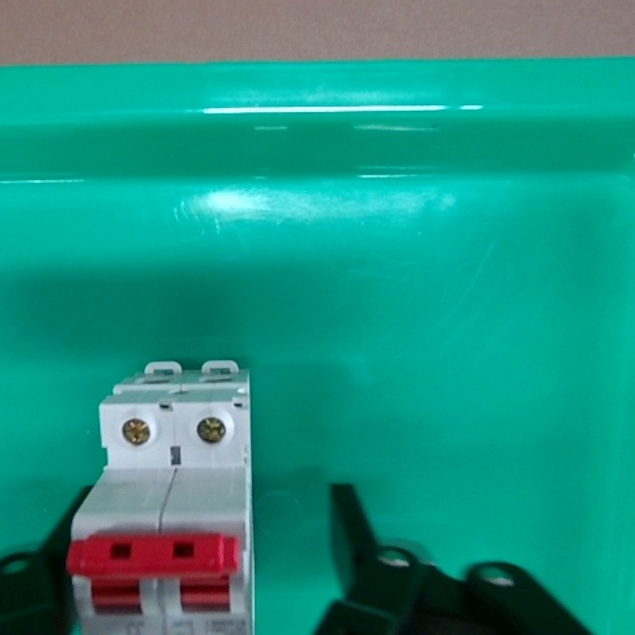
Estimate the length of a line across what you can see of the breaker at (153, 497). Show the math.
Physical size ≈ 3.6 cm
Edge pixels: (88, 497), (251, 497)
Apparent size = 251 - 88 = 163 px
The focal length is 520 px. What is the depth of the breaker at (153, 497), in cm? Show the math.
Distance from the camera = focal length × physical size / apparent size = 520 × 3.6 / 163 = 11.5 cm
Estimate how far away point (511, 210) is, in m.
0.16
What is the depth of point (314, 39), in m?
0.15
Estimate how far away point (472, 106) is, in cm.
12.5
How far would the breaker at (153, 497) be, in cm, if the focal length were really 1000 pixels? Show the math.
Distance from the camera = focal length × physical size / apparent size = 1000 × 3.6 / 163 = 22.1 cm
